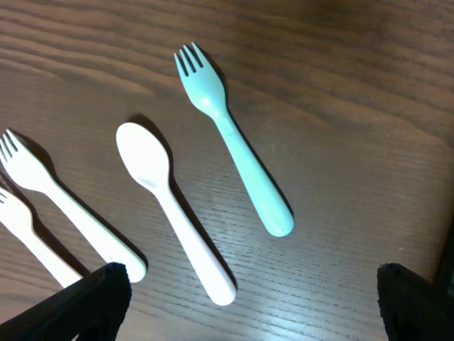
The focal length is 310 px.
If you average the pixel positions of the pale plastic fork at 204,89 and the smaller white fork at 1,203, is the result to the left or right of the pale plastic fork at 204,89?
Left
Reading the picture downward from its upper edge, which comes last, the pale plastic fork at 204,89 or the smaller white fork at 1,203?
The smaller white fork
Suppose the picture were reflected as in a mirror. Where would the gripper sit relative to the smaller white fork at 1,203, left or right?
Left
